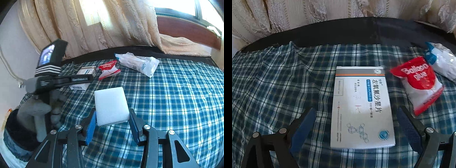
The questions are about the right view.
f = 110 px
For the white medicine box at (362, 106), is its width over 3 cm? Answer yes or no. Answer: Yes
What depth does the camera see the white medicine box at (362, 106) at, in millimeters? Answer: About 113 mm.
